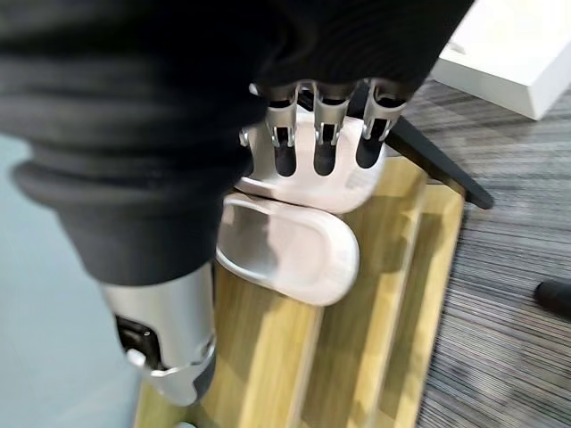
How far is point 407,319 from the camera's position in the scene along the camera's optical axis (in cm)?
57.8

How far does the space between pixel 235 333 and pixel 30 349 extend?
25.5 cm

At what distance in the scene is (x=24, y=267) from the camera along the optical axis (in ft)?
1.060

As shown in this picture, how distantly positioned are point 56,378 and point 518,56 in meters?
0.865

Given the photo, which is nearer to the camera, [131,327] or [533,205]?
[131,327]

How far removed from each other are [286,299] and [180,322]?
298mm

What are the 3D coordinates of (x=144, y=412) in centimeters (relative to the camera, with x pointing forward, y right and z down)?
(42.0, -19.2, 27.5)

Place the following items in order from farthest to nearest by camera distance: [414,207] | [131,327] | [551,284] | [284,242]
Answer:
1. [551,284]
2. [414,207]
3. [284,242]
4. [131,327]

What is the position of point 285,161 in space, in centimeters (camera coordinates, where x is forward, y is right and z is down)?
(18.1, 0.8, -4.3)

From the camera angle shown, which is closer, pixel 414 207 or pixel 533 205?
pixel 414 207

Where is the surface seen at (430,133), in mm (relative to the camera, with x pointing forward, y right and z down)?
(707, 396, -239)

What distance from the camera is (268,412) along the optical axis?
34.8 centimetres

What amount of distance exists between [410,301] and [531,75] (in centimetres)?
44.7

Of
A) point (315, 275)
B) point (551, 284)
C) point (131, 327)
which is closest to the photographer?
point (131, 327)

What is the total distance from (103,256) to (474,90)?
0.755m

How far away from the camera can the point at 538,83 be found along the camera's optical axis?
1.531 ft

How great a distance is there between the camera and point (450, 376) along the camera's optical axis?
1.949 ft

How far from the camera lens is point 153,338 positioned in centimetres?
6.8

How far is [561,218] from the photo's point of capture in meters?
0.506

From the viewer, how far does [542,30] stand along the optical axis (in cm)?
45.2

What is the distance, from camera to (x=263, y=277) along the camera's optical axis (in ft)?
1.056

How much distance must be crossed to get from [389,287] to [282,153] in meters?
0.336

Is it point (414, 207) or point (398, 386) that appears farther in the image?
point (398, 386)
